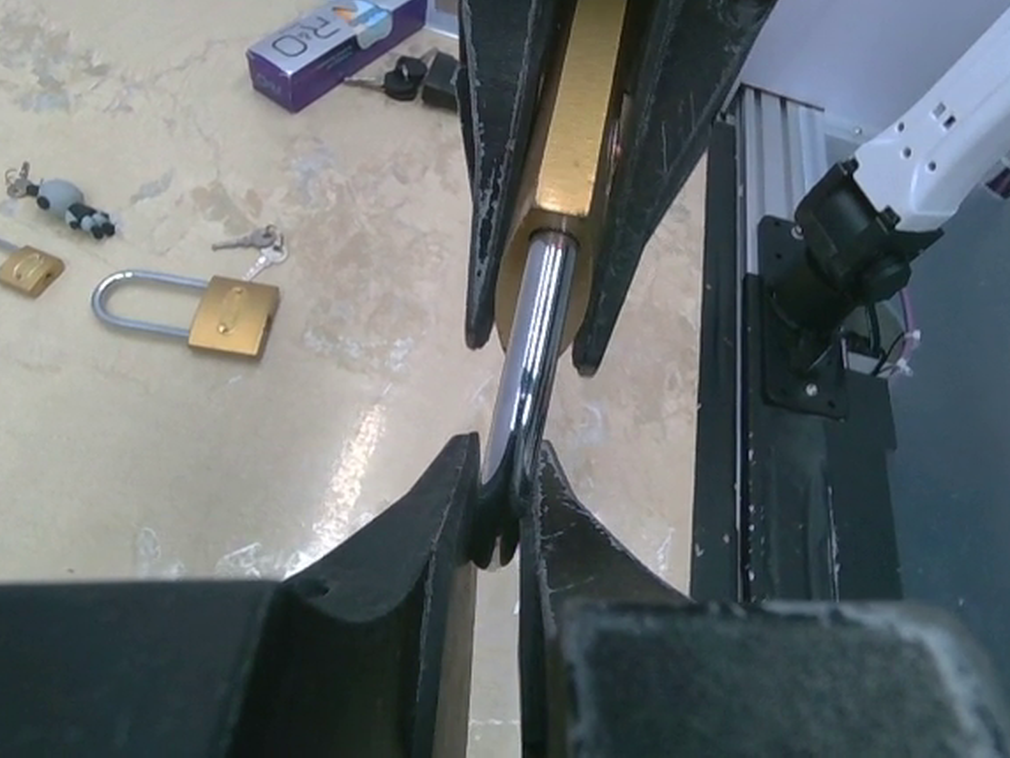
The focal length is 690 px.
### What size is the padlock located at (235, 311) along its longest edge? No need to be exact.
12 cm

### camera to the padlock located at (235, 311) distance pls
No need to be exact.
46 cm

